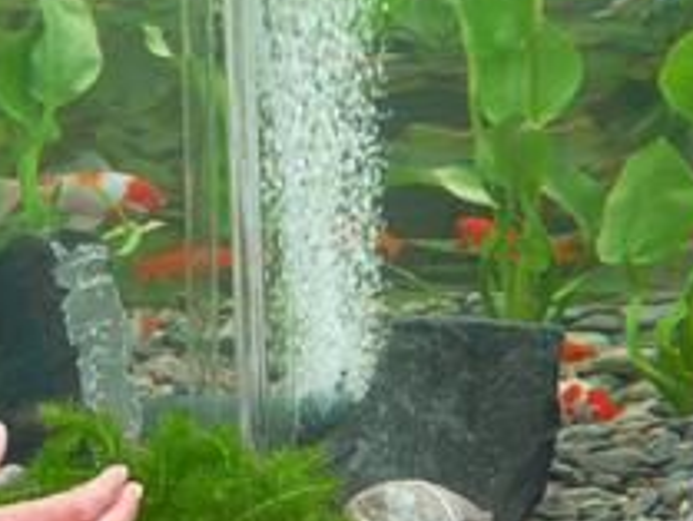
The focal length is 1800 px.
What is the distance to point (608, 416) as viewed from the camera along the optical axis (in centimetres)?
233

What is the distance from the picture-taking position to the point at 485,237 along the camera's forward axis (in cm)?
222

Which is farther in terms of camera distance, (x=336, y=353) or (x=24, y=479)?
(x=336, y=353)

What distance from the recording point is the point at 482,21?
2093mm

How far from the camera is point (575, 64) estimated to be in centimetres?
215

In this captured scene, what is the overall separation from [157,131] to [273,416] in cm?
40

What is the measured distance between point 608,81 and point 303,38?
382 millimetres

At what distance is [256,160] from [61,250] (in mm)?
262

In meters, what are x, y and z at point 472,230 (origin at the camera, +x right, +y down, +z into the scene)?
(0.15, -0.04, 2.21)

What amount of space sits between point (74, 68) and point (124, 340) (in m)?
0.36

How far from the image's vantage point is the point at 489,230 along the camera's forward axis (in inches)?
87.2

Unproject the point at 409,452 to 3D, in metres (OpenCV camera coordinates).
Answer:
(0.07, 0.23, 2.15)

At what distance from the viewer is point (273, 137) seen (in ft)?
7.02

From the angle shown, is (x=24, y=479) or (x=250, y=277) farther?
(x=250, y=277)

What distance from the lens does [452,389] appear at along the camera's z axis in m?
2.15

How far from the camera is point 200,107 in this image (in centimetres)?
210

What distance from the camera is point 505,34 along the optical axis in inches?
83.1

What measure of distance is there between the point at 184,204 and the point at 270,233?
12 centimetres

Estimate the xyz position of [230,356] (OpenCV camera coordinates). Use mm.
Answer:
(-146, 121, 2262)

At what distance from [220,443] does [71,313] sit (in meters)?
0.37
